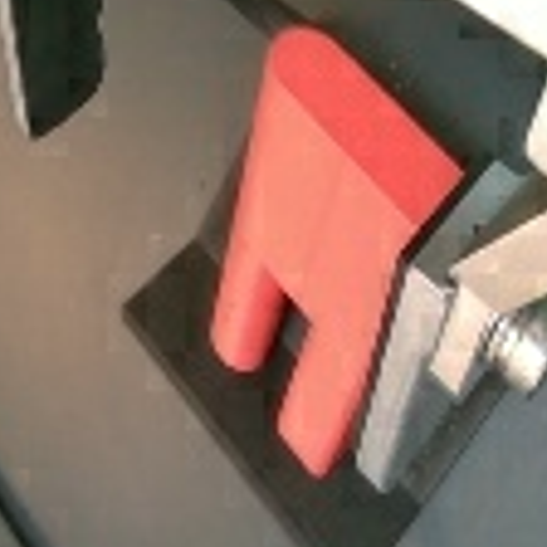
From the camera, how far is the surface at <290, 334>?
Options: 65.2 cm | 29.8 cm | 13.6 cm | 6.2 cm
29.8 cm
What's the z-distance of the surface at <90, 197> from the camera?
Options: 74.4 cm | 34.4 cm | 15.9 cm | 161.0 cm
34.4 cm
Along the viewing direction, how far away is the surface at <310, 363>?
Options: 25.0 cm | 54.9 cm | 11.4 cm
25.0 cm
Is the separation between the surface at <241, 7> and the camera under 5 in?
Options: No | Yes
No
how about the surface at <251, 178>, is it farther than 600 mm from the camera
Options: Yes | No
No
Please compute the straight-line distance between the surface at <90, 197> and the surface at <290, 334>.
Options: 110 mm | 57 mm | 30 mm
110 mm
